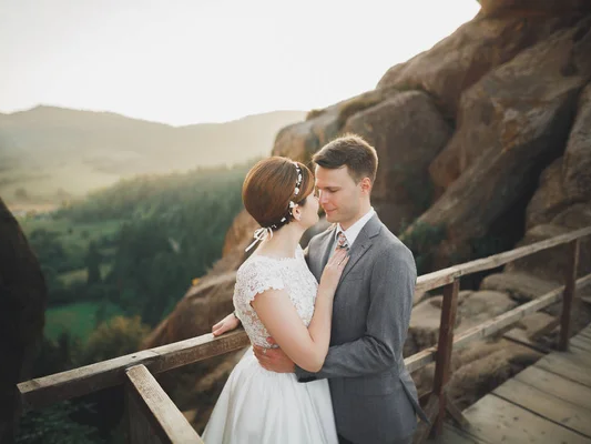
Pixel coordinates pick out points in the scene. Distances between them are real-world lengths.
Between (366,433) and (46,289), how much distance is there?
8.04 metres

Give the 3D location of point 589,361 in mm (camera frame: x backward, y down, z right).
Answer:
(-3994, 1346, 2839)

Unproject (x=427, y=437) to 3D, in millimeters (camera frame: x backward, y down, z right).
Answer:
(-2942, 1547, 945)

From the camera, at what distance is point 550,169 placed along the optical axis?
7.89 m

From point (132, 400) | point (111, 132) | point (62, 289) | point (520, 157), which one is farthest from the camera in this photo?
point (111, 132)

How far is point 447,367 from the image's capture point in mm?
2816

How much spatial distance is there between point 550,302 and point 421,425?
2108 mm

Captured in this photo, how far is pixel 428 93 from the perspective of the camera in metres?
11.4

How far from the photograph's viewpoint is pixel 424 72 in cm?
1152

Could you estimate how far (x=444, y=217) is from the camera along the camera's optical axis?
866 cm

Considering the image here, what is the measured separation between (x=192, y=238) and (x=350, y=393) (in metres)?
33.5

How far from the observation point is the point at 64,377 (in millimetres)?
1382

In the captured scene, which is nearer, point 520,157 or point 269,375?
point 269,375

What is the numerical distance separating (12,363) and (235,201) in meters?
29.4

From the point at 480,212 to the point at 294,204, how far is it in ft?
25.4

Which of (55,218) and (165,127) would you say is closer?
(55,218)

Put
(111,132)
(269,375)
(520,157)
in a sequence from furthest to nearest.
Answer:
(111,132) → (520,157) → (269,375)

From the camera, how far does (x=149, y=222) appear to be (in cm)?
3493

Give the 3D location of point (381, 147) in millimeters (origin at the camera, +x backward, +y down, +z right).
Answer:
(-10966, -2006, 2312)

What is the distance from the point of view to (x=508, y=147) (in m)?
8.34

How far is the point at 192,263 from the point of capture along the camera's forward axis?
30.8m

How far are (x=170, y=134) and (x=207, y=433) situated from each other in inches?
2295

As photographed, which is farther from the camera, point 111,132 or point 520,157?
point 111,132
